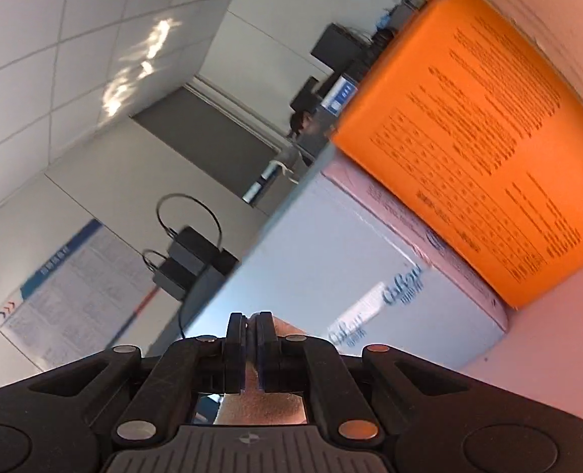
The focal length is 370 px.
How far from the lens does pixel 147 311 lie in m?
2.604

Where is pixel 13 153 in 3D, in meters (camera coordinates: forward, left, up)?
(2.088, 1.931, 0.589)

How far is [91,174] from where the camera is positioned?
9.488ft

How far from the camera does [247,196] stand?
3677 mm

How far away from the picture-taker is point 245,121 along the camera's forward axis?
4100 millimetres

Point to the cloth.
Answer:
(258, 414)

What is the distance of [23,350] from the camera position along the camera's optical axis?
1.949 meters

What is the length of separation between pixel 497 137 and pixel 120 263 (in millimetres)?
2815

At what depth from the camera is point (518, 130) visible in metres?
0.273

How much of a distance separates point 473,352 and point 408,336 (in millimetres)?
83

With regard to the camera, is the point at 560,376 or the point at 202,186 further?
the point at 202,186

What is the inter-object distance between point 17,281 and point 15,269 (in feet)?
0.318

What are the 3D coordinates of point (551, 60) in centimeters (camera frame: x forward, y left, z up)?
(18.7, -17.7, 11.4)

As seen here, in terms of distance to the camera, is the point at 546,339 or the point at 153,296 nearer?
the point at 546,339

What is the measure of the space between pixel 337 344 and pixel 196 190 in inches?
124.20

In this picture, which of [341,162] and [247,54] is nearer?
[341,162]

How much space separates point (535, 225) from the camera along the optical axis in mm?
312

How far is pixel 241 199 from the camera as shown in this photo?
3621 millimetres
